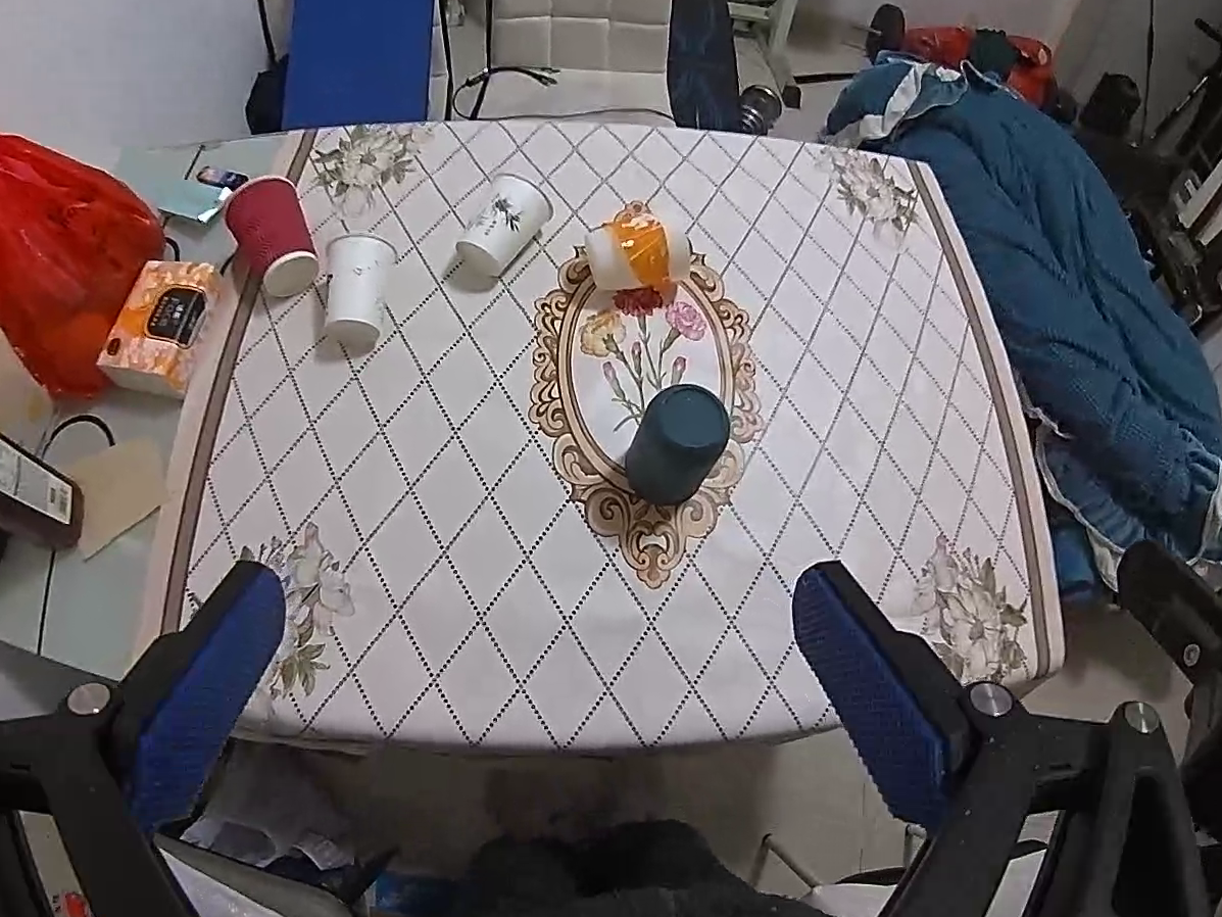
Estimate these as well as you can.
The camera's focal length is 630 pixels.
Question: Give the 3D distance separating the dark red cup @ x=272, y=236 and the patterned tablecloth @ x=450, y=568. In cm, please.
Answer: It's about 35.8 cm.

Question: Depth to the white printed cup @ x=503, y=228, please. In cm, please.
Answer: It's roughly 58.2 cm from the lens.

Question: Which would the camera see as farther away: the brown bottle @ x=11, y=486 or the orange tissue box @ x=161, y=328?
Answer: That would be the orange tissue box.

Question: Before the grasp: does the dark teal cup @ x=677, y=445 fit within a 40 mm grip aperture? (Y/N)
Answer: N

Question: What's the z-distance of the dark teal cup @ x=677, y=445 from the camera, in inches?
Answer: Around 16.5 in.

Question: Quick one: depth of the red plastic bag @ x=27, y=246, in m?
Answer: Approximately 0.455 m.

